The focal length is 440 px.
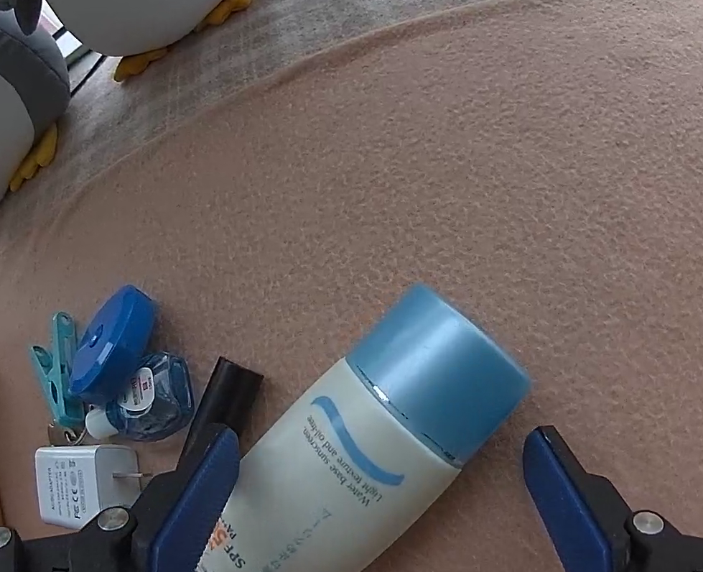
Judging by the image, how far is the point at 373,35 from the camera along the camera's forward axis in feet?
0.60

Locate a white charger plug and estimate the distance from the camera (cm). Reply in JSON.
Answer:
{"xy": [79, 484], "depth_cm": 13.0}

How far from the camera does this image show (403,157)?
15.6cm

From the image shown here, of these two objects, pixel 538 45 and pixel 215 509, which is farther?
pixel 538 45

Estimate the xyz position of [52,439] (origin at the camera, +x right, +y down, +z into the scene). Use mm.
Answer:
(-139, 68, 162)

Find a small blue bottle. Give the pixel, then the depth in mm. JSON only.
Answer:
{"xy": [155, 399], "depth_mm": 137}

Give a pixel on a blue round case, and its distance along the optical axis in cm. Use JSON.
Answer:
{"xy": [114, 340], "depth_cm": 13.7}

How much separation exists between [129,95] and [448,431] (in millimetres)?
269

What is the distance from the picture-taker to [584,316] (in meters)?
0.12

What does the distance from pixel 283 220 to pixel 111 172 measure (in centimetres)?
12.3

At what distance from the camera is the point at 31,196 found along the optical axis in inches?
9.73

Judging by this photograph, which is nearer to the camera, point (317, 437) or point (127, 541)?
point (127, 541)

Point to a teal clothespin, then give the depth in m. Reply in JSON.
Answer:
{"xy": [54, 369], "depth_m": 0.164}

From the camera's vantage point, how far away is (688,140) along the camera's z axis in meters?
0.12

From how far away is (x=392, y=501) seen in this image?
96mm

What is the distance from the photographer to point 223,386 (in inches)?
5.19

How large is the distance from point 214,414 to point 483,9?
0.667 feet

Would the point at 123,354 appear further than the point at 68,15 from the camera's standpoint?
No

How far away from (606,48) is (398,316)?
15.0cm

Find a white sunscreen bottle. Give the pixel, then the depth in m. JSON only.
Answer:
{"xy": [347, 494], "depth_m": 0.097}

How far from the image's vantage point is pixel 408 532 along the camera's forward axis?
0.375ft

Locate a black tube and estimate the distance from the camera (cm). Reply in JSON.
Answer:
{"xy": [227, 395], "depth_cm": 13.1}

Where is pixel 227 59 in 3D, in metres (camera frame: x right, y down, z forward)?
(-0.069, -0.125, 0.216)
